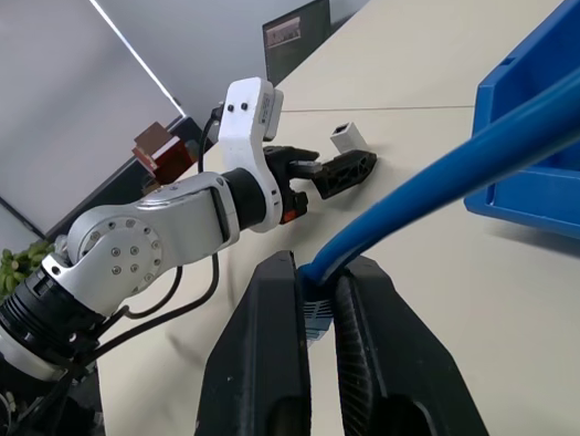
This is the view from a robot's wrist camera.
Order the spot at (288, 23) and the spot at (407, 199) by distance to the camera: which is closest?
Answer: the spot at (407, 199)
Measure the straight-line distance from the spot at (407, 199) to the spot at (227, 332).
Answer: 0.035m
Which lies at a shorter distance from the camera: the spot at (20, 404) or the spot at (227, 332)?
Answer: the spot at (227, 332)
Depth comparison between the spot at (373, 341) and the spot at (123, 411): which is farther?
Answer: the spot at (123, 411)
How far away from the viewer does the spot at (391, 283) sit?
Answer: 0.081m
How far off is the spot at (373, 341) from the spot at (391, 283)?
Answer: 0.018m
